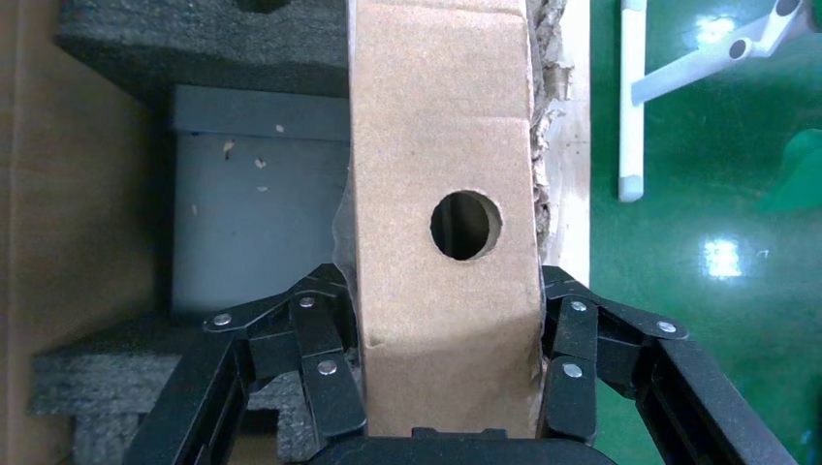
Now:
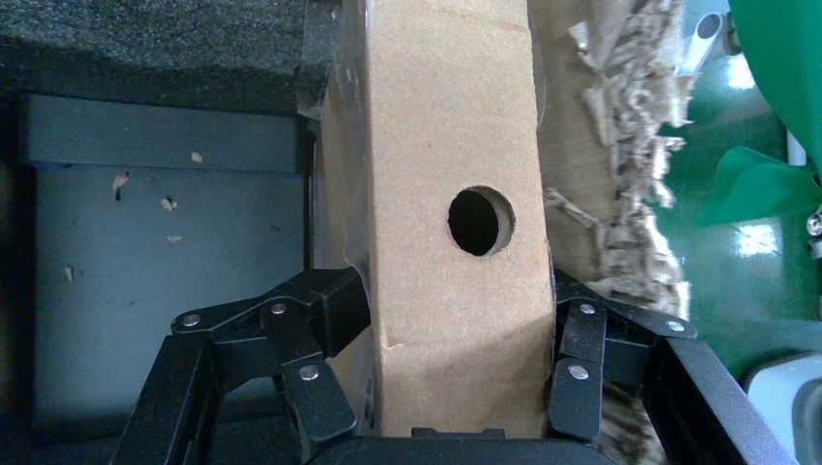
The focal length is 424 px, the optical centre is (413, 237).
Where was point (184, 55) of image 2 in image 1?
[272, 54]
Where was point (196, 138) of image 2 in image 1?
[280, 114]
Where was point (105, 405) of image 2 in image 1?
[214, 304]
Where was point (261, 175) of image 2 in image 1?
[326, 144]
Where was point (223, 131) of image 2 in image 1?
[299, 109]
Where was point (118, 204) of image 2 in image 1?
[227, 162]
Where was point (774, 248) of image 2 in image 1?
out of view
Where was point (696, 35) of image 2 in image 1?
[774, 13]
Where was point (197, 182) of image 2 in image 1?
[280, 148]
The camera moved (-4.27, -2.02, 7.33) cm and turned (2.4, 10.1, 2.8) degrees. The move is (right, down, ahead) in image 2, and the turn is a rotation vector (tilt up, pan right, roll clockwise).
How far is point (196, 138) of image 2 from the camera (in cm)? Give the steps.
In image 1: (280, 114)
Lens distortion: small
With the camera's turn undone = (280, 114) rotated by (-2.4, -10.1, -2.8) degrees = (188, 133)
Shift in x = 188 − 196 = -8 px, too small to triangulate
Depth ≈ 26.9 cm
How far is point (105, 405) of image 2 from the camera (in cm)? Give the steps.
In image 1: (214, 304)
Lens distortion: small
With the camera's turn undone = (214, 304) rotated by (-2.4, -10.1, -2.8) degrees = (116, 343)
Shift in y = 343 − 405 = -62 px
Pixels from centre = 343 − 237 = 106 px
Depth = (focal length × move down − pixels from centre × move ahead) ÷ shift = (424 × (-2.02) − 106 × 7.33) ÷ (-62) = (-856.48 − 776.98) ÷ (-62) = -1633.46 ÷ (-62) = 26.3 cm
